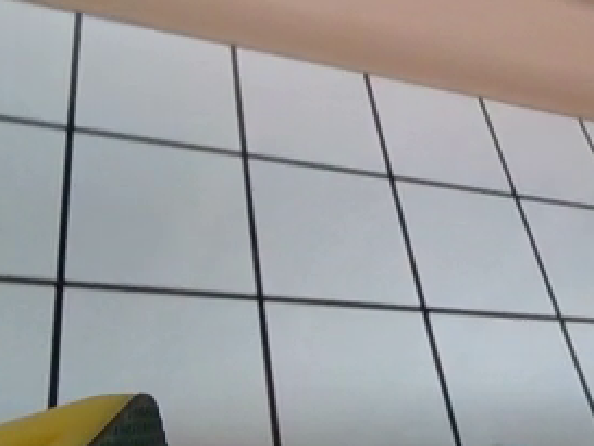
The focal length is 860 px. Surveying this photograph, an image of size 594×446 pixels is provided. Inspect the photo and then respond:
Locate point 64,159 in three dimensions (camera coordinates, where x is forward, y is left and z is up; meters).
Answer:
(0.478, 0.122, 0.035)

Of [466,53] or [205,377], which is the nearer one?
[205,377]

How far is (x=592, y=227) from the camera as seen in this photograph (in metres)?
0.608

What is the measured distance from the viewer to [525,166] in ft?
2.047

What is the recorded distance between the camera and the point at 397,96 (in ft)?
2.029

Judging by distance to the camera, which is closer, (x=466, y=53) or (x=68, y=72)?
(x=68, y=72)

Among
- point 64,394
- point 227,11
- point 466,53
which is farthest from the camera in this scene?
point 466,53

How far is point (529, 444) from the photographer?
472mm

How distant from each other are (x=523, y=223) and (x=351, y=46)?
0.179 m

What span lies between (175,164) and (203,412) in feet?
0.491

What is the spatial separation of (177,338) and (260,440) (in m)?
0.064

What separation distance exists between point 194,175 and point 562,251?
0.256 m

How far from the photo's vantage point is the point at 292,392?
44.1cm

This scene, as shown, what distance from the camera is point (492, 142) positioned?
2.061 feet

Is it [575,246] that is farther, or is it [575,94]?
[575,94]

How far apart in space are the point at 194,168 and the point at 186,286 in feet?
0.263

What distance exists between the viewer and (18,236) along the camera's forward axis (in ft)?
1.447

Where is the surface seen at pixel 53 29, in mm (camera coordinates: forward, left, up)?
(534, 145, 118)

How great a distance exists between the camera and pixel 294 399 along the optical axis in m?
0.440

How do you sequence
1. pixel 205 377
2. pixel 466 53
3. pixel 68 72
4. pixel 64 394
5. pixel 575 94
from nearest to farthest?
pixel 64 394 < pixel 205 377 < pixel 68 72 < pixel 466 53 < pixel 575 94

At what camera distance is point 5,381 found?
0.397m

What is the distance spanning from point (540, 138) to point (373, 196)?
0.606 feet

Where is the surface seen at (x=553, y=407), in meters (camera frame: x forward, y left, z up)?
(0.493, -0.148, -0.106)
